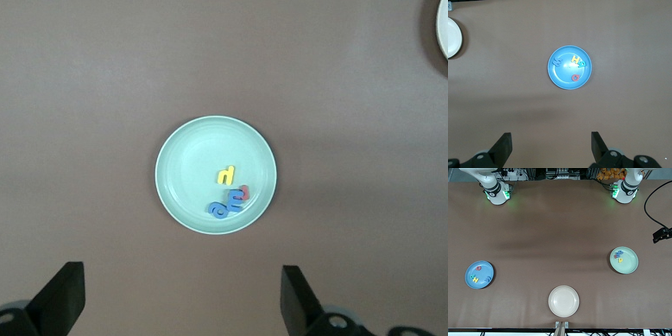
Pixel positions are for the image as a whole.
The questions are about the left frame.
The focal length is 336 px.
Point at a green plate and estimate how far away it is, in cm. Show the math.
Pixel: (186, 152)
Endpoints: (154, 175), (276, 175)
Apparent size = 276 − 154 = 122 px
Real size ≈ 20.0 cm
Depth = focal length × real size ÷ apparent size = 336 × 20.0 ÷ 122 = 55.1 cm
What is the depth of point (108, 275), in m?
0.61
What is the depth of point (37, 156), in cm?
57.8
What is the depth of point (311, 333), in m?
0.10
